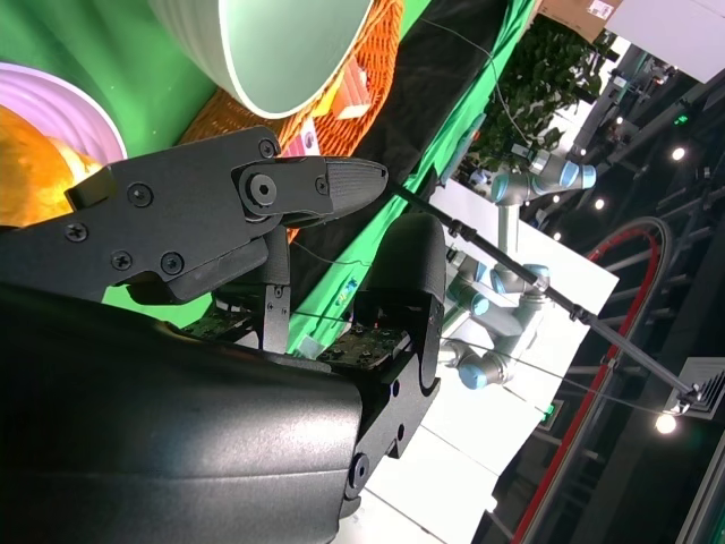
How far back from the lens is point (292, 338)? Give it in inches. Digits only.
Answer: 39.5
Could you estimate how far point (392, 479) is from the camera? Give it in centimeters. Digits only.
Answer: 198.9
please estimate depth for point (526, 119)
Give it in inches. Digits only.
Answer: 169.5
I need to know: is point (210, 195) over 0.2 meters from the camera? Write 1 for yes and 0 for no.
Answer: 0
